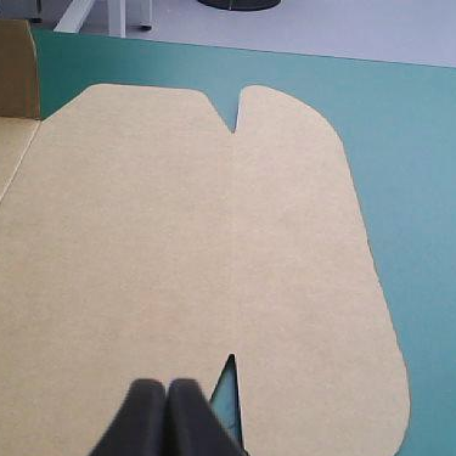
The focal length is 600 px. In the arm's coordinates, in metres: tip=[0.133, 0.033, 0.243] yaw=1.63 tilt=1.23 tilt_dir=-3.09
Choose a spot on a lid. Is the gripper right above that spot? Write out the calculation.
Lid: at (159, 243)
Spot straight below the gripper: below the picture
Offset right in the picture ≈ 0.004 m
Offset up in the picture ≈ 0.260 m
Picture right, in the arm's axes = (cos(yaw), sin(yaw)) = (cos(1.63), sin(1.63)) = (-0.059, 0.998)
Picture up, in the arm's axes = (-sin(yaw), cos(yaw)) = (-0.998, -0.059)
Move = offset right × picture right + offset up × picture up = 0.004 × (-0.059, 0.998) + 0.260 × (-0.998, -0.059) = (-0.260, -0.011) m
New position = tip + move = (0.133, 0.033) + (-0.260, -0.011) = (-0.127, 0.022) m
Distance to move = √((-0.260)² + (-0.011)²) = 0.260 m
Lined up (within 0.02 m)? 0.260 ≥ 0.02, so no
